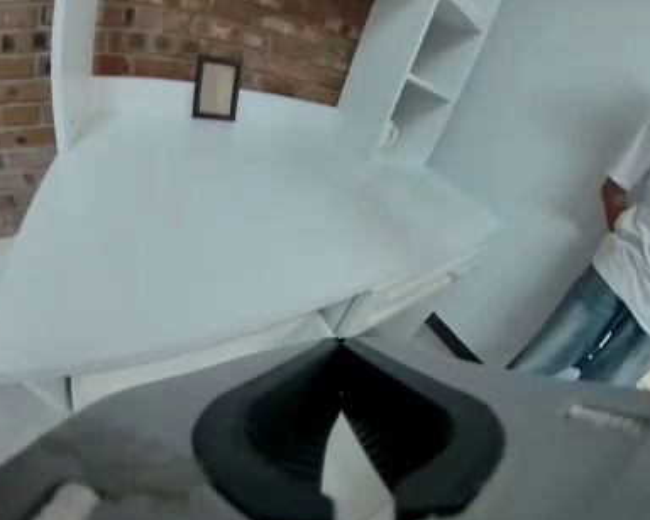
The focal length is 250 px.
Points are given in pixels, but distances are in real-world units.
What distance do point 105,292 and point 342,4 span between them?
35.08 inches

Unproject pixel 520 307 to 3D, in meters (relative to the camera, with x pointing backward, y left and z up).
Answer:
(-0.914, -0.795, -0.228)

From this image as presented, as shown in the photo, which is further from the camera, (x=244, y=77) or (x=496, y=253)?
(x=496, y=253)

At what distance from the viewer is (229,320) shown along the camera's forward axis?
22.3cm

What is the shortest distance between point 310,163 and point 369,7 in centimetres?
61.6

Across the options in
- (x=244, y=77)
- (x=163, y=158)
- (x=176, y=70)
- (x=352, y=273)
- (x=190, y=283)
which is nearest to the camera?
(x=190, y=283)

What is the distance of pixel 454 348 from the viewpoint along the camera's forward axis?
1.189 metres

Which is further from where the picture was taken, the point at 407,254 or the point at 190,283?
the point at 407,254

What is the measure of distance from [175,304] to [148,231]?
0.103 m

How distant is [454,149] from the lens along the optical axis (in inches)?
38.22

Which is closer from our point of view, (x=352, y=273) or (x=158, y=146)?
(x=352, y=273)

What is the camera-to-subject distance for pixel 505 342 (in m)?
0.993

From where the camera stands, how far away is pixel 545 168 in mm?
714

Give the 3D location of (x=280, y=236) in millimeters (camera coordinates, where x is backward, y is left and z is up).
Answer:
(-324, 58, 29)

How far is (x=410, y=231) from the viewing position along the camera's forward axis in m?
0.441

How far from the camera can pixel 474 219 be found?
600mm

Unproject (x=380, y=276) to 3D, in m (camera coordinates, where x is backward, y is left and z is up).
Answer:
(-0.329, -0.071, -0.023)

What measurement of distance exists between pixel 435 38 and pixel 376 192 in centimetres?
65.9

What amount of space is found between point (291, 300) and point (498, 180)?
39.65 inches

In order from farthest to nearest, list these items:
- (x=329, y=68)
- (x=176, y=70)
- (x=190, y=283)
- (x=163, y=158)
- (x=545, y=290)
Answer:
(x=545, y=290) > (x=329, y=68) > (x=176, y=70) > (x=163, y=158) > (x=190, y=283)

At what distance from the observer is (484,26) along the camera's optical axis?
19.08 inches

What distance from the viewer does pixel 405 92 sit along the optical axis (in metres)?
0.768

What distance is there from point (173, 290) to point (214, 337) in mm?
60
